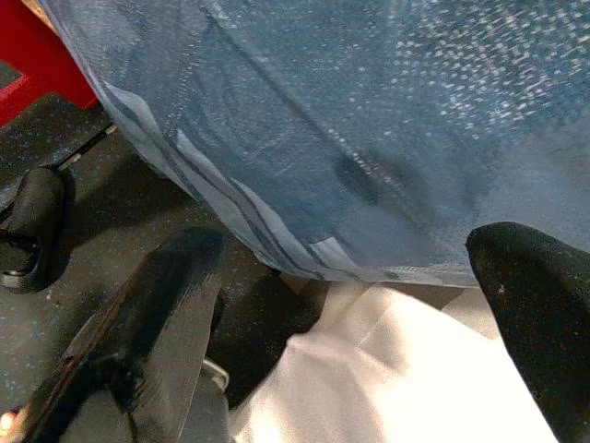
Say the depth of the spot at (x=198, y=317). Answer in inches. 3.1
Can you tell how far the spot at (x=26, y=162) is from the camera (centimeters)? 55.7
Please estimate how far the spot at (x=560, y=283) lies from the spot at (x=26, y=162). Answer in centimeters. 67.3
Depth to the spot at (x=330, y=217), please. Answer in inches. 8.4
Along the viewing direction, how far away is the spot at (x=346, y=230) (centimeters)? 21.6
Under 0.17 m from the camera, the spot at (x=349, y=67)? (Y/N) Y
